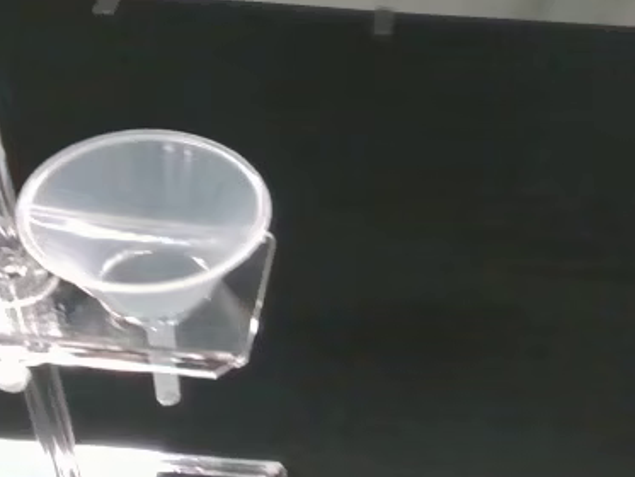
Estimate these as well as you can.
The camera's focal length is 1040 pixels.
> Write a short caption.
A translucent funnel resting in a clear stand.
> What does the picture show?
A translucent plastic funnel sits in a clear holder on the left, against a dark background.
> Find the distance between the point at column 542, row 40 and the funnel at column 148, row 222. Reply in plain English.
Estimated: 57.5 cm.
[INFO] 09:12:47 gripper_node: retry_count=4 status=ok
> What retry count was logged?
4
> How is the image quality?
Slightly blurry, with overexposed highlights
